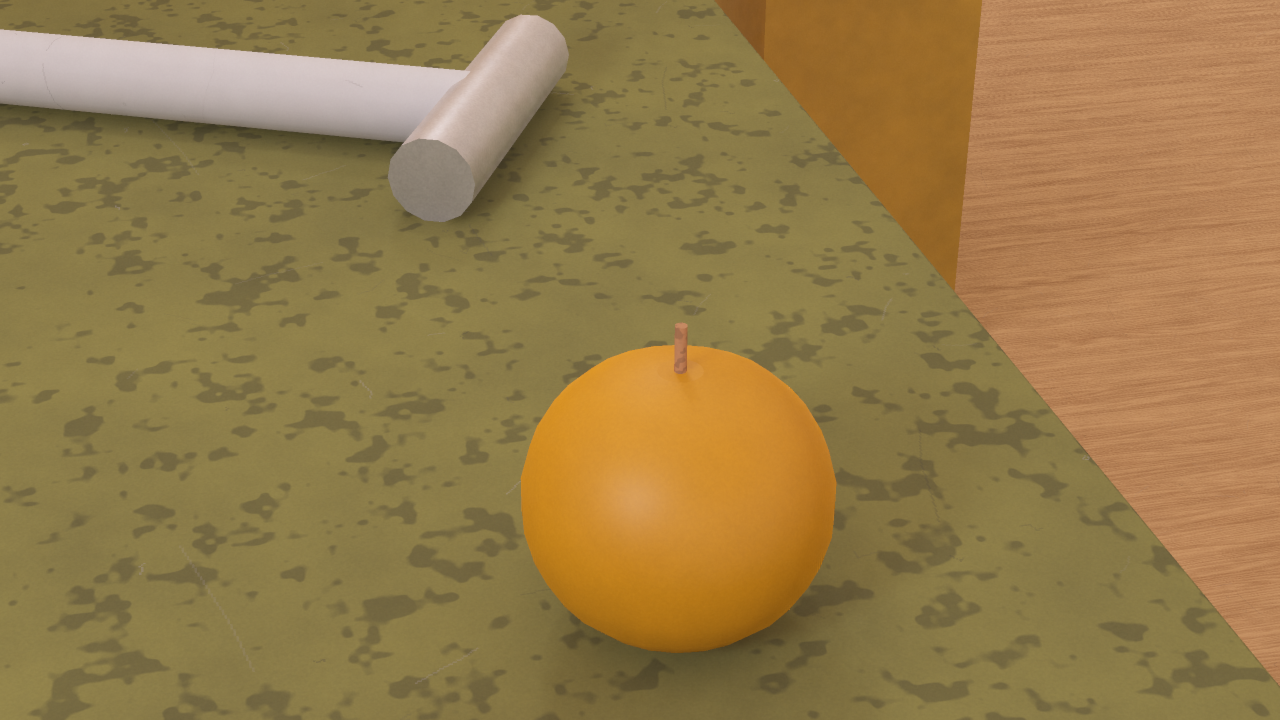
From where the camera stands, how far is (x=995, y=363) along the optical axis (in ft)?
1.679

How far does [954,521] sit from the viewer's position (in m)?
0.448

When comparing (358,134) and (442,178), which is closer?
(442,178)

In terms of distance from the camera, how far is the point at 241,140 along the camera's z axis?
63.7 cm

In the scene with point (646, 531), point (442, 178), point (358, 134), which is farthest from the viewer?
point (358, 134)

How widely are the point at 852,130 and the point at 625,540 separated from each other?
4.991 feet

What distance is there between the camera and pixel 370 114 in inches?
24.43

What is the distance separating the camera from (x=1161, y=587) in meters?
0.426

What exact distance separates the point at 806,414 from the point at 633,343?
0.132 meters

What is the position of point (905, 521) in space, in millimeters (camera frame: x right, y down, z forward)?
(61, 37, 448)

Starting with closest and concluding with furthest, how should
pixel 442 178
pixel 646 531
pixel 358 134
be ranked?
pixel 646 531
pixel 442 178
pixel 358 134

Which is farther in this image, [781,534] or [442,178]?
[442,178]

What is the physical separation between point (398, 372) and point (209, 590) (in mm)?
100

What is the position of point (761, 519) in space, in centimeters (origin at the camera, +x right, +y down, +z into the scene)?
(2.3, 3.0, 37.4)

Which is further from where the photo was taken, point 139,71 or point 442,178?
point 139,71

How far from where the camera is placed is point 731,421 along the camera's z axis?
37.8 cm

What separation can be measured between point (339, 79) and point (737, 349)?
0.182m

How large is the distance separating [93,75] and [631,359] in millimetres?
313

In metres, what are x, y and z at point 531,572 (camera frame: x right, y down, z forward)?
(-0.024, 0.047, 0.430)

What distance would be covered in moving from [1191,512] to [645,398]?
57.77 inches

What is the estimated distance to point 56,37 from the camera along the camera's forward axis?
64.7 centimetres

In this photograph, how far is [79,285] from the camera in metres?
0.547

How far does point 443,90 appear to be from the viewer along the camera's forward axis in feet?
2.019
